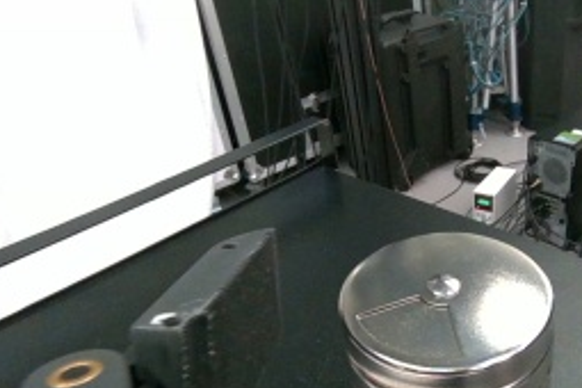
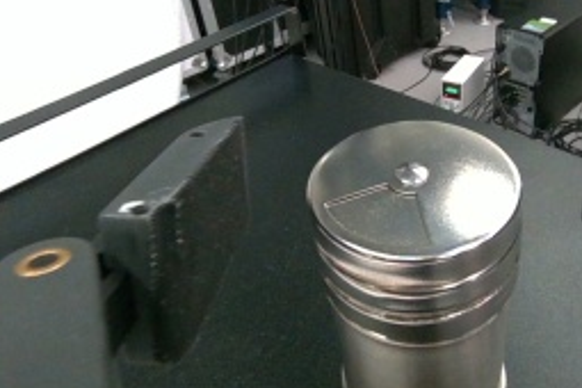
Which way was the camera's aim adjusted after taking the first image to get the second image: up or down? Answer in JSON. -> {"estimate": "down"}
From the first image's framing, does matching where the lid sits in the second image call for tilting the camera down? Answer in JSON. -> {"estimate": "yes"}
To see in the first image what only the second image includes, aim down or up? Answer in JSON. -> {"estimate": "down"}
